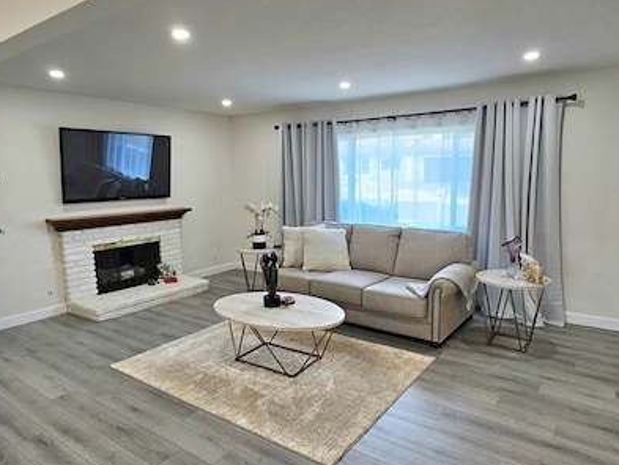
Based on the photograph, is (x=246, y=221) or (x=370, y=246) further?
(x=246, y=221)

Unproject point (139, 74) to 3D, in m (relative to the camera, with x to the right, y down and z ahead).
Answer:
(-1.52, -1.41, 3.74)

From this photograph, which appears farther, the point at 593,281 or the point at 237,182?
the point at 237,182

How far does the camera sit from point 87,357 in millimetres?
3408

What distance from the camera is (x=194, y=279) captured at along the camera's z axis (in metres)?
5.47

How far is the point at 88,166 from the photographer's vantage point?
4710 mm

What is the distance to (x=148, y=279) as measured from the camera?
17.6 feet

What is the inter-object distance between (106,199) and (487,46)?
4.28 metres

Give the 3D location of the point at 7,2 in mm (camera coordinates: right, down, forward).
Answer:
(-1354, -1028, 1881)

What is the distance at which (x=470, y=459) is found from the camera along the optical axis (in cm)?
212

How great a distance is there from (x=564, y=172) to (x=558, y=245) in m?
0.69

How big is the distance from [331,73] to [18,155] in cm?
323

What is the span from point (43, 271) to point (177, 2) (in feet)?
11.4

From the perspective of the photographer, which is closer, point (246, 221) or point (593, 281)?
point (593, 281)

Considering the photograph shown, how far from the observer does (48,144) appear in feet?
14.5

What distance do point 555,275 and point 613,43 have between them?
6.60 ft

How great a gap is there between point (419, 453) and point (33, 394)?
255 cm

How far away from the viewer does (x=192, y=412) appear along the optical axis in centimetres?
259

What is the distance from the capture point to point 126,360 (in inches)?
131

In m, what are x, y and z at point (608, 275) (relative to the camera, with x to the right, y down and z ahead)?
(2.75, 0.39, 3.79)

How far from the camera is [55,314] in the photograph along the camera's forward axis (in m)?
4.48

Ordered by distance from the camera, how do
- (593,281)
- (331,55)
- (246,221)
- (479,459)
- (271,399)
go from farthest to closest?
(246,221), (593,281), (331,55), (271,399), (479,459)

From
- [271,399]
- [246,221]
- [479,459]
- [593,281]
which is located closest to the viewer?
[479,459]
